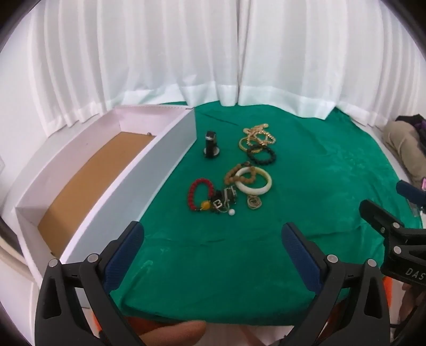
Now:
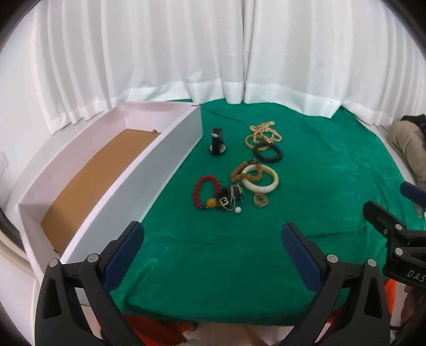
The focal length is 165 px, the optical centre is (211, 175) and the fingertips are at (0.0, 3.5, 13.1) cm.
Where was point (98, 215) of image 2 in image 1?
[95, 218]
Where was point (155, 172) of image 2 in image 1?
[150, 176]
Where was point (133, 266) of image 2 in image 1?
[131, 267]
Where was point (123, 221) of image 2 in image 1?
[119, 223]
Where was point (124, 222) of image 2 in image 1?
[121, 224]
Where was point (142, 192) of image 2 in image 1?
[137, 195]
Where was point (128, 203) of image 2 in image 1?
[124, 206]
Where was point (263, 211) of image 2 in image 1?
[256, 213]
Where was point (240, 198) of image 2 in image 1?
[233, 201]
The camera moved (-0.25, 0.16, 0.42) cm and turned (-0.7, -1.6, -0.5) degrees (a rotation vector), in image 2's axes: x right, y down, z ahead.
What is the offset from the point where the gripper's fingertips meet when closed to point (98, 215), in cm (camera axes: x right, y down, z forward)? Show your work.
Same point in image 1: (95, 218)
Lens distortion: too large to triangulate
Depth by eye: about 17.2 cm
Right of the camera: about -14.6 cm
Down from the camera: about 5.2 cm
From the fingertips = (right, down, depth) - fingertips = (-14.6, 5.2, 17.2) - (0.0, 3.5, 13.1) = (-14.6, 1.7, 4.1) cm
Between the fingers? no
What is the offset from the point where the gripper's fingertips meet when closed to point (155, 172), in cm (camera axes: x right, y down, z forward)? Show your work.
Same point in image 1: (150, 176)
Lens distortion: small
Corrected for the turn = (150, 176) rotated by (0.7, 1.6, 0.5) degrees = (155, 173)
Parallax in y = 173 - 172 = 1 px, too small to triangulate
Depth by eye: about 28.2 cm
Right of the camera: about -10.0 cm
Down from the camera: about -0.5 cm
From the fingertips = (right, down, depth) - fingertips = (-10.0, -0.5, 28.2) - (0.0, 3.5, 13.1) = (-10.0, -4.0, 15.1) cm
Between the fingers? no
